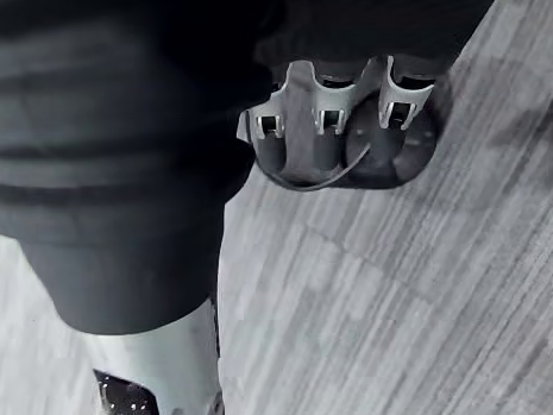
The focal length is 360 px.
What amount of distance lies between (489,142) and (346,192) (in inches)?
9.78

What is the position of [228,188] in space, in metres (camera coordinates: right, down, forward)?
(-0.011, -0.004, 0.083)

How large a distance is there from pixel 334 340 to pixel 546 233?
403 millimetres

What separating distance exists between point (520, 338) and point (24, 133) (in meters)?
0.645

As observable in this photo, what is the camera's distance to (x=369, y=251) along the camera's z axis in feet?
2.210

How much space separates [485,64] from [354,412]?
649mm

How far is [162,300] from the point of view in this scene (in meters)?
0.086

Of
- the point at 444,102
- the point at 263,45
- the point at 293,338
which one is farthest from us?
the point at 293,338

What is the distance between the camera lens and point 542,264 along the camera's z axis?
0.512 metres

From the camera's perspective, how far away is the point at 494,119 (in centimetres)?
56.5

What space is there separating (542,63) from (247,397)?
872 millimetres

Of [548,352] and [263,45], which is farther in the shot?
[548,352]

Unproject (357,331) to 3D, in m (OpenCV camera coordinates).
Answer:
(0.157, 0.240, 0.680)

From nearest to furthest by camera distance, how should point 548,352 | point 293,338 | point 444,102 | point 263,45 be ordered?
point 263,45 → point 548,352 → point 444,102 → point 293,338

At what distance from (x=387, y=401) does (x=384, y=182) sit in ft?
1.314

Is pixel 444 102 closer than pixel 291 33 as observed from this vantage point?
No

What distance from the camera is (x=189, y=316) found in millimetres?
91

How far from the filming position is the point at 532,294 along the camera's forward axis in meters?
0.515

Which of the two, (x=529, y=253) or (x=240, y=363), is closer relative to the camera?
(x=529, y=253)

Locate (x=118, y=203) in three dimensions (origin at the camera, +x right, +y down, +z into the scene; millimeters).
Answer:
(-27, -1, 62)

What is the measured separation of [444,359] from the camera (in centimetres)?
58.0

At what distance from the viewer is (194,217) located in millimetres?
79

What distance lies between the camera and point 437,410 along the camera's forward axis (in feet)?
1.908
